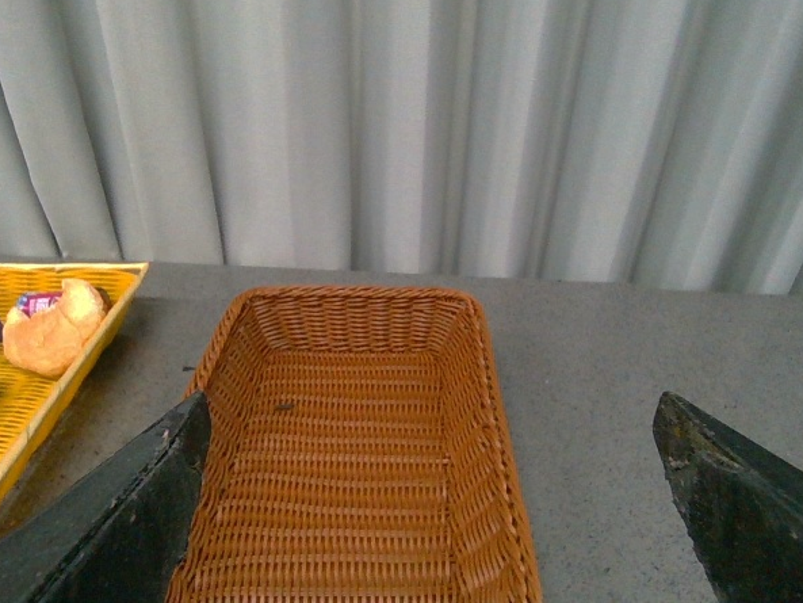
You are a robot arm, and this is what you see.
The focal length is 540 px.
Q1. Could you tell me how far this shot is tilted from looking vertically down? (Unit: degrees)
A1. About 58 degrees

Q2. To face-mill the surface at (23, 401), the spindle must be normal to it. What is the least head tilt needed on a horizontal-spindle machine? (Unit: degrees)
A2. About 86 degrees

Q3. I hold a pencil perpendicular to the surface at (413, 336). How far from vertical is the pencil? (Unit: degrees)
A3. About 76 degrees

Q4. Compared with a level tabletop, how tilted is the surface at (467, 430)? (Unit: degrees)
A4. About 64 degrees

